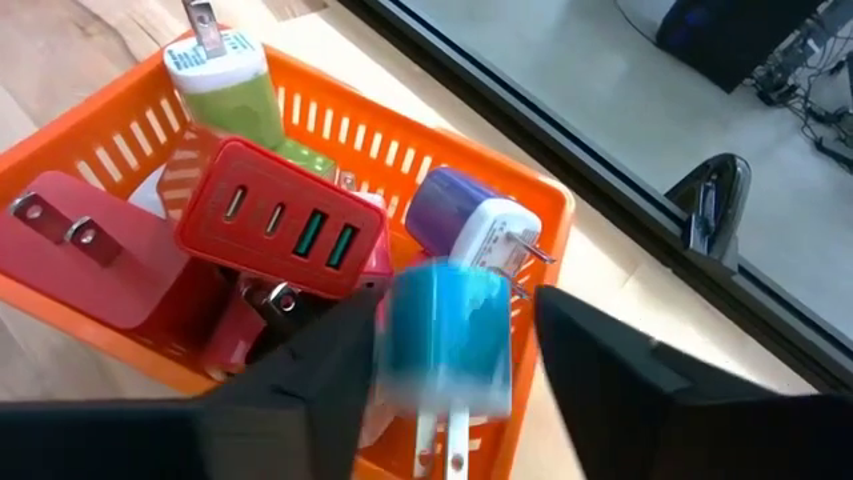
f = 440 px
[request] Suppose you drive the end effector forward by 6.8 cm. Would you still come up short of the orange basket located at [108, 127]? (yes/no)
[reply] no
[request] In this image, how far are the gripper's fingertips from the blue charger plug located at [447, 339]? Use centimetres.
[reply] 0.8
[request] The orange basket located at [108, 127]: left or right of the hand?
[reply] left
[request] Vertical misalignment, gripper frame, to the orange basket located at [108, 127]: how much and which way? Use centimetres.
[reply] up: 4.1
